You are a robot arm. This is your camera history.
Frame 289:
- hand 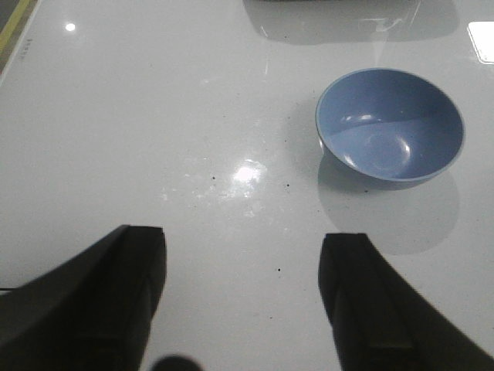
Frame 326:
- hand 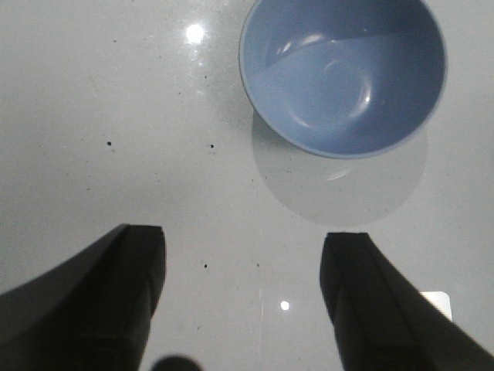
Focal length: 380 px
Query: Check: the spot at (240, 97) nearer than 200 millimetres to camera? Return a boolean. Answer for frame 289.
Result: false
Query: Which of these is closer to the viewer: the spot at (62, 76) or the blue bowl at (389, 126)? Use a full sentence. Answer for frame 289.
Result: For the spot at (62, 76) versus the blue bowl at (389, 126), closer to the camera is the blue bowl at (389, 126).
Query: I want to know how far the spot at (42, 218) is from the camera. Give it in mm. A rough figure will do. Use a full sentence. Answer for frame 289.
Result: The distance between the camera and the spot at (42, 218) comes out to 380 millimetres.
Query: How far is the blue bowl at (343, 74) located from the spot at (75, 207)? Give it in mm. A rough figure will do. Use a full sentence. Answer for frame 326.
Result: Measured point to point, the blue bowl at (343, 74) and the spot at (75, 207) are 226 millimetres apart.
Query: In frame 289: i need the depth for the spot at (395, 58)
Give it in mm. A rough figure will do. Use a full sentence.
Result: The image puts the spot at (395, 58) at a depth of 470 millimetres.
